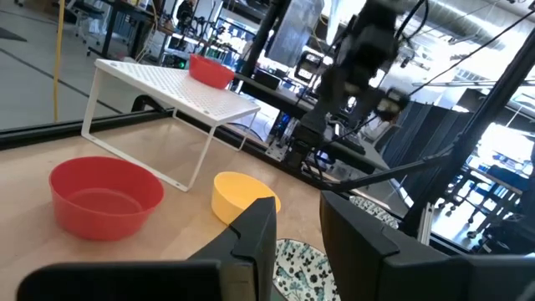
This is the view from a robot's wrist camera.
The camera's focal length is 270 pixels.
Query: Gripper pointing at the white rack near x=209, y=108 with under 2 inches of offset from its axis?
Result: no
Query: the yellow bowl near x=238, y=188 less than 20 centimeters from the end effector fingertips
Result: no
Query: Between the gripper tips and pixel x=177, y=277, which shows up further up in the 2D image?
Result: the gripper tips
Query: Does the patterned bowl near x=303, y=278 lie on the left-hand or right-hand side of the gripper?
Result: right
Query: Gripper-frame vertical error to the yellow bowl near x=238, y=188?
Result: down 17.1 centimeters
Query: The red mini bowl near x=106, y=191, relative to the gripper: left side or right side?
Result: left
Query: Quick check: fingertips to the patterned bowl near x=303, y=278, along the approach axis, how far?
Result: 18.0 centimeters
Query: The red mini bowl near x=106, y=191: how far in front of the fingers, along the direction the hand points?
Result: 22.3 centimeters
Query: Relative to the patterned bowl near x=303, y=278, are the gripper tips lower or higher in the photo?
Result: higher
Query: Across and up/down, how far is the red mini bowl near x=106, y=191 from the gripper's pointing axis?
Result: left 22.9 centimeters and down 11.6 centimeters
